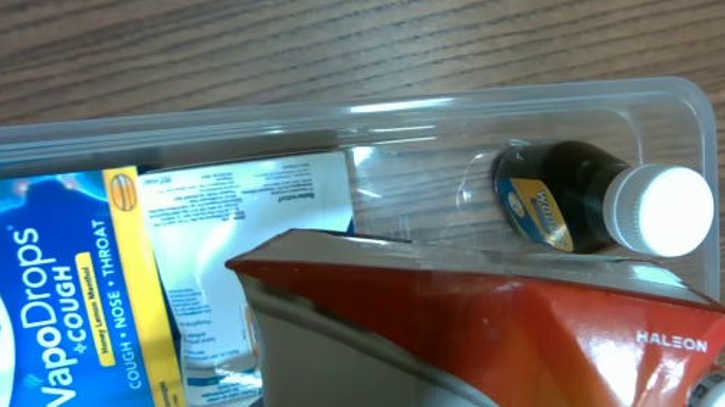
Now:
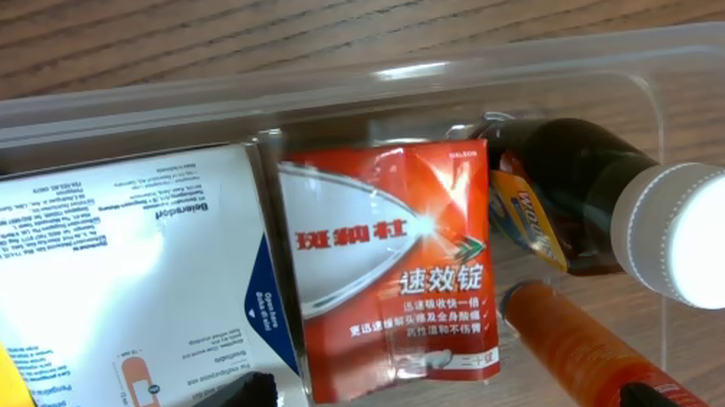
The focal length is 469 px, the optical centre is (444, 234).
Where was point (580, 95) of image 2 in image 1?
[582, 130]
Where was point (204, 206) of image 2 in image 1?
[312, 194]
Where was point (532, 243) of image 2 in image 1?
[547, 235]
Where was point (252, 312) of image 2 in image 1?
hidden
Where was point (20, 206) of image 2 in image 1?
[192, 187]
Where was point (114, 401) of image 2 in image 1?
[237, 336]
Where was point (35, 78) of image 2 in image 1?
[187, 102]
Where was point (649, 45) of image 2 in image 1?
[635, 94]
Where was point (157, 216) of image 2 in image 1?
[279, 200]
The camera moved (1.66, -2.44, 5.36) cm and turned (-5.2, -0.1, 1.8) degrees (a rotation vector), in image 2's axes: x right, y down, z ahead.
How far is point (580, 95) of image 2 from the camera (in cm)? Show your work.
Match in image 1: (582, 130)
Lens distortion: small
With the camera's turn undone = (582, 130) rotated by (5.2, 0.1, -1.8) degrees = (582, 80)
Disparity in y = 80 - 95 = -15 px
Pixels from centre = 80 - 234 = -154 px
Depth = (focal length · move down - pixels from centre · move ahead) / disparity = (469 · (-2.44) - (-154) · 5.36) / (-15) = (-1144.36 - (-825.44)) / (-15) = -318.92 / (-15) = 21.3 cm
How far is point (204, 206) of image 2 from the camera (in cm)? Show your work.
Match in image 1: (312, 194)
Lens distortion: small
With the camera's turn undone = (312, 194) rotated by (5.2, 0.1, -1.8) degrees = (309, 155)
Disparity in x = 309 - 204 = 105 px
Pixels from centre = 309 - 444 = -135 px
Depth = (focal length · move right - pixels from centre · move ahead) / disparity = (469 · 1.66 - (-135) · 5.36) / 105 = (778.54 - (-723.6)) / 105 = 1502.14 / 105 = 14.3 cm
